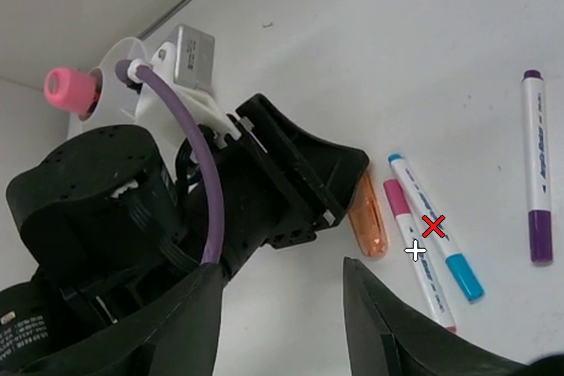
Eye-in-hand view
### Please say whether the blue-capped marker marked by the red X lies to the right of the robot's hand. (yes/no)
yes

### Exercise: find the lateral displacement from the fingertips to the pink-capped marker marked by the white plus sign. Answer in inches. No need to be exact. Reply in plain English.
Looks like 3 in right.

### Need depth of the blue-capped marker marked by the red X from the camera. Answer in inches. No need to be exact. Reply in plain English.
It's roughly 13 in from the lens.

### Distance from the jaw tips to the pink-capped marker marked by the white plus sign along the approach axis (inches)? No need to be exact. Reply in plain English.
Around 5 in to go.

